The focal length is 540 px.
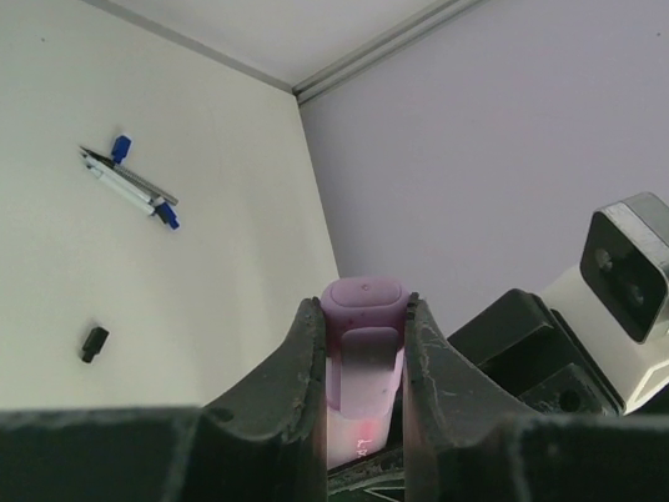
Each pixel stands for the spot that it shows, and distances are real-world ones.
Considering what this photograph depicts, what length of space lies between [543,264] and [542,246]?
0.084 ft

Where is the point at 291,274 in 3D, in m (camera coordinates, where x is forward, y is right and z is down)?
(0.800, -0.062, 0.034)

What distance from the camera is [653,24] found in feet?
2.271

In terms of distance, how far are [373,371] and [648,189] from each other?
2.292 ft

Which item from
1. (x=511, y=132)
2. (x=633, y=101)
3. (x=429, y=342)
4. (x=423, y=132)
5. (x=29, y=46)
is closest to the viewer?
(x=429, y=342)

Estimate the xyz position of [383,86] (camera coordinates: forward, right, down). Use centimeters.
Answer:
(92.6, 8.7, -28.5)

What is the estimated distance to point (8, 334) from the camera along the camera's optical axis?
46.9cm

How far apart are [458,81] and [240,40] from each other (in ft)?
1.145

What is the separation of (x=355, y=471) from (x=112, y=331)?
43.0 cm

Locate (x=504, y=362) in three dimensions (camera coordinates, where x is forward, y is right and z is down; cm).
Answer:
(20.4, 6.6, 4.4)

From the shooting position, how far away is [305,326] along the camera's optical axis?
122mm

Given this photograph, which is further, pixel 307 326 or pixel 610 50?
pixel 610 50

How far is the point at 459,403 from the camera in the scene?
7.8 centimetres

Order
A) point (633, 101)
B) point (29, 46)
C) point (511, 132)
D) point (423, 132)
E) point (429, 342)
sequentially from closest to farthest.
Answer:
point (429, 342) < point (29, 46) < point (633, 101) < point (511, 132) < point (423, 132)

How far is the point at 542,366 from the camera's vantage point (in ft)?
0.656

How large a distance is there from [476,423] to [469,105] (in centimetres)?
83.2

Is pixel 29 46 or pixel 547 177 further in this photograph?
pixel 547 177

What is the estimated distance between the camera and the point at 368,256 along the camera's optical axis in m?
0.930

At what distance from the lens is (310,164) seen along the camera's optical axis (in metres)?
0.941

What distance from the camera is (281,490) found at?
0.065 metres

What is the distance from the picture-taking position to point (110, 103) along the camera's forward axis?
63.7 centimetres

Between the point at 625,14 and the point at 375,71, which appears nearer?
the point at 625,14

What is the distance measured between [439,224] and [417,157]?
119 mm
